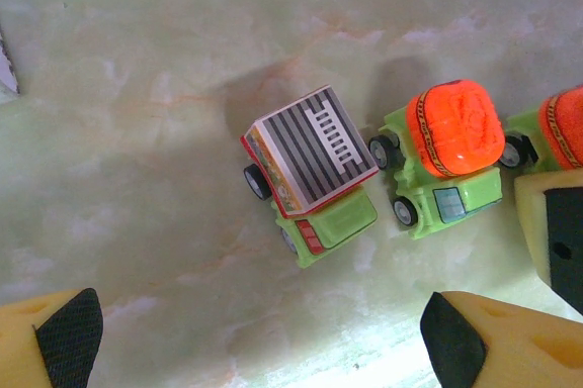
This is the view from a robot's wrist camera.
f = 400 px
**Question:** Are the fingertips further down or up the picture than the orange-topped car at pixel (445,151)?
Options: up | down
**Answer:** down

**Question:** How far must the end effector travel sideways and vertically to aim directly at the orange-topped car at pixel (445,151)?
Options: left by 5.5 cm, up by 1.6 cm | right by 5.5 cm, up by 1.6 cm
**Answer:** right by 5.5 cm, up by 1.6 cm

